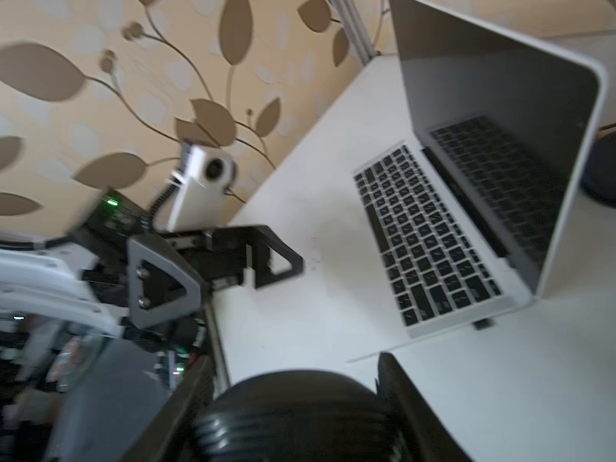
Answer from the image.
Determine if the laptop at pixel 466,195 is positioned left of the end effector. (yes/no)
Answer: No
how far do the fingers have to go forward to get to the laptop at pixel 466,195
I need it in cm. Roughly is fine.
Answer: 22 cm
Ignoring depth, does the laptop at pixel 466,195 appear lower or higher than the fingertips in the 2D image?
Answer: Higher
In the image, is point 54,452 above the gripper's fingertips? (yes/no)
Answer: No
